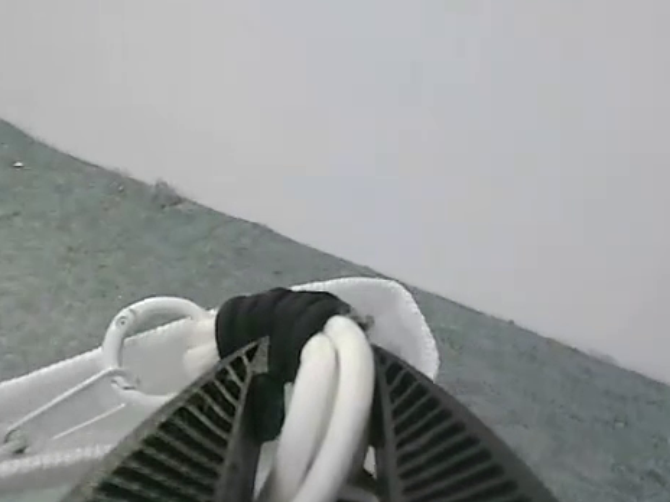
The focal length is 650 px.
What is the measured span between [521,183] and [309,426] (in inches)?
14.24

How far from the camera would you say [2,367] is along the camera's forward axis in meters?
0.408

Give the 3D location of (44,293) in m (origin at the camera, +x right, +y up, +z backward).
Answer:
(-0.205, -0.030, -0.474)

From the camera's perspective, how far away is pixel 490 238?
0.472m

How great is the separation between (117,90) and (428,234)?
1.012 feet

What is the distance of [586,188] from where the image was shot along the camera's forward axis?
42.1 cm

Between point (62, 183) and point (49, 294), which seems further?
point (62, 183)

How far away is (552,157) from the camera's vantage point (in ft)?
1.389

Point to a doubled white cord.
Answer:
[325, 411]

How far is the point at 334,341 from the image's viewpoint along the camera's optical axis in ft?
0.407

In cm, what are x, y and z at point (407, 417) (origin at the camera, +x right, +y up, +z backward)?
(1.2, -2.7, -10.8)

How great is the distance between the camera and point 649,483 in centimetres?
38.2

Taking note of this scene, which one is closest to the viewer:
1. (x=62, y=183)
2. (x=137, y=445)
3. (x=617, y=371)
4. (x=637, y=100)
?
(x=137, y=445)

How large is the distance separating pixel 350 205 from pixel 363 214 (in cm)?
1.3

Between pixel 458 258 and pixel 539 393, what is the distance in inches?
4.45

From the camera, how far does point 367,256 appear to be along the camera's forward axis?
1.745 feet

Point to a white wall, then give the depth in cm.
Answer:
[468, 49], 42.2 cm

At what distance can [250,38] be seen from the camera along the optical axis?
498mm
